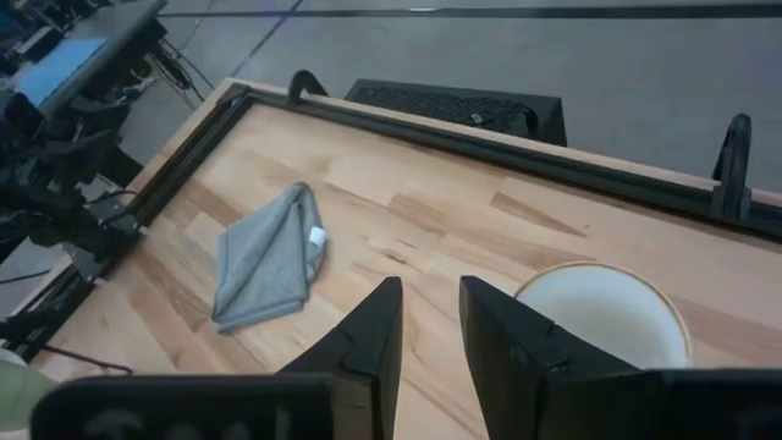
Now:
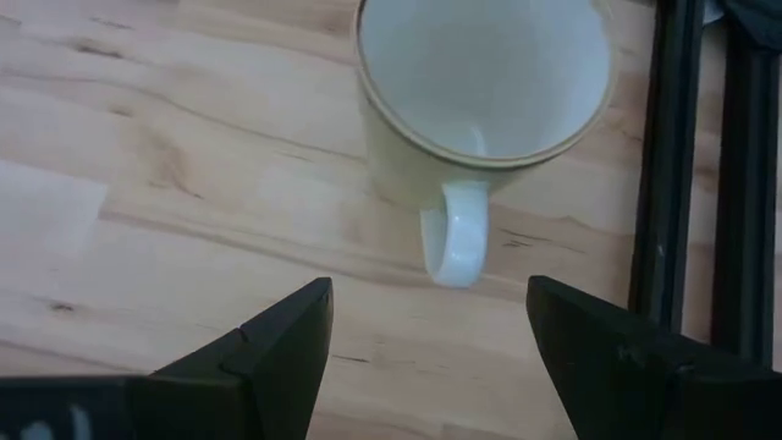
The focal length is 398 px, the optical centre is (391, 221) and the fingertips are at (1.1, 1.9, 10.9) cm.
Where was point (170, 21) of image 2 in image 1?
[437, 246]
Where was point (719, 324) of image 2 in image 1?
out of view
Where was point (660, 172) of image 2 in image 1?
out of view
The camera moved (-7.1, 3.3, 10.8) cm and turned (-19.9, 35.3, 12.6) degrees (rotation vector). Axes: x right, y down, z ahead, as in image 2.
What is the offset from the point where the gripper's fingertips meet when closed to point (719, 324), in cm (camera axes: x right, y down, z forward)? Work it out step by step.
In image 1: out of view, so can't triangulate
Depth by eye ≈ 23.9 cm
Right of the camera ≈ 19.9 cm
Down from the camera ≈ 6.3 cm
From the fingertips = (right, down, depth) − fingertips = (19.9, 6.3, 23.9) − (1.1, 1.9, 10.9) = (18.8, 4.4, 13.0) cm
Would the fingertips close on that exact spot? no
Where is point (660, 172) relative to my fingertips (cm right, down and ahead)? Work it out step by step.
In image 1: out of view, so can't triangulate
Depth by eye ≈ 24.6 cm
Right of the camera ≈ 16.8 cm
Down from the camera ≈ -3.1 cm
From the fingertips = (right, down, depth) − fingertips = (16.8, -3.1, 24.6) − (1.1, 1.9, 10.9) = (15.7, -5.0, 13.7) cm
Would the fingertips close on that exact spot? no
